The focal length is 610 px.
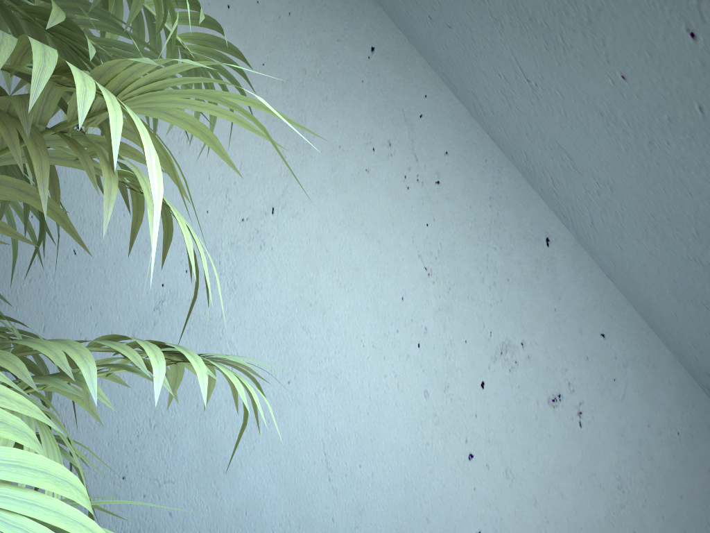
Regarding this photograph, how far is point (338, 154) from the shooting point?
4.76ft

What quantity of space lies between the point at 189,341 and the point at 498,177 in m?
0.82

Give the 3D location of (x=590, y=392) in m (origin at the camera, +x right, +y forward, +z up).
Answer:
(0.55, 1.44, -0.30)

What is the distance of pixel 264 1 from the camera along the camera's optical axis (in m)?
1.46

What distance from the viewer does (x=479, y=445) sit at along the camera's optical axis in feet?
4.67

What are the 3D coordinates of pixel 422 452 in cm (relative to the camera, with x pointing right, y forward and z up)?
(16, 141, -43)

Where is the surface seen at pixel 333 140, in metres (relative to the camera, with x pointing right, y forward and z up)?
(-0.05, 1.45, 0.30)

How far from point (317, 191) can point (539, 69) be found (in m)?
0.57

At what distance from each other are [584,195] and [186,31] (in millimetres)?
980

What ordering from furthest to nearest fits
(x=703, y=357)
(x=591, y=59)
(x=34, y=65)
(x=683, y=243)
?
(x=703, y=357) > (x=683, y=243) > (x=591, y=59) > (x=34, y=65)

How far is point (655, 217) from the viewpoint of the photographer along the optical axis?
3.65 feet

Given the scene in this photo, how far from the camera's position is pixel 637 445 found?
56.7 inches

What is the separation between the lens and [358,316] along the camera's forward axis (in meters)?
1.43

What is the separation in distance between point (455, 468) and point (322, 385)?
0.36 m

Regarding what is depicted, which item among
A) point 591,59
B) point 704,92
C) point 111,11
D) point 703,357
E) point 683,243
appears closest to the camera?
point 111,11

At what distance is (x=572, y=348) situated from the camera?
1447 millimetres

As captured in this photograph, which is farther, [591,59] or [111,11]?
[591,59]

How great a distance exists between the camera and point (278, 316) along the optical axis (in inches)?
55.9

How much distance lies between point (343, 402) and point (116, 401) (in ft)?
1.69

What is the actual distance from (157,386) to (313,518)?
1.08 metres

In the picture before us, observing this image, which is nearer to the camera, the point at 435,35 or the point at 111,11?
the point at 111,11

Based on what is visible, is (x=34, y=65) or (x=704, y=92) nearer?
(x=34, y=65)

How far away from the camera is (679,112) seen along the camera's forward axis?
0.87 metres
